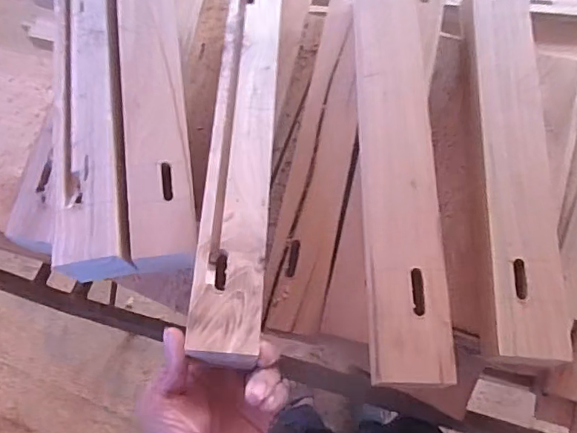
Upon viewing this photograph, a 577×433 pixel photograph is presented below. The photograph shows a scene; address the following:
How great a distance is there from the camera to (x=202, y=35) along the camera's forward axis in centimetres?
66.0

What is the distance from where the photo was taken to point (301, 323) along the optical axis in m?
0.47

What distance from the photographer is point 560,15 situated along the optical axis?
1.13 m

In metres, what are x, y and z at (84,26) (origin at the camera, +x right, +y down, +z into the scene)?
(-0.213, -0.199, 0.525)

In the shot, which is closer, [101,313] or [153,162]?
[153,162]

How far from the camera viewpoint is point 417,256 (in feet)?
1.42

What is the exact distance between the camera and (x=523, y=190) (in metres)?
0.51

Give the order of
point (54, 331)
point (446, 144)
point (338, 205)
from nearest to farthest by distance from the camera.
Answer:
1. point (338, 205)
2. point (446, 144)
3. point (54, 331)

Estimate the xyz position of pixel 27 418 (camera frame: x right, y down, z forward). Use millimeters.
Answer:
(-641, 497, 1220)

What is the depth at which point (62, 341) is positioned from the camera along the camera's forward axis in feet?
4.20

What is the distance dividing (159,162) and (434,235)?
253 mm

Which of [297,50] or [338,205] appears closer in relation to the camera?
[338,205]

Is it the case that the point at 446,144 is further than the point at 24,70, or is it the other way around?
the point at 24,70

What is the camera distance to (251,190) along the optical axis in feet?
1.55

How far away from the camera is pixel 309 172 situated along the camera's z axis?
53.4cm

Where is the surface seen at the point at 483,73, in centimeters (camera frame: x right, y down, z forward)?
(20.6, -15.2, 56.0)

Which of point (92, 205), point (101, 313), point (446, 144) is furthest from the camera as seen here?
point (101, 313)

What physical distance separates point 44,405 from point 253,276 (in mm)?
1072

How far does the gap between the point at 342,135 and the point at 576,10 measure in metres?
0.88

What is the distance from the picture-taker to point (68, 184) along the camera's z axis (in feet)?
1.53

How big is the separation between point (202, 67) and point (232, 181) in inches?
9.29

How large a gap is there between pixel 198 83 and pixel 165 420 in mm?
405

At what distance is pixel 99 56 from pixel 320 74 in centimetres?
23.6
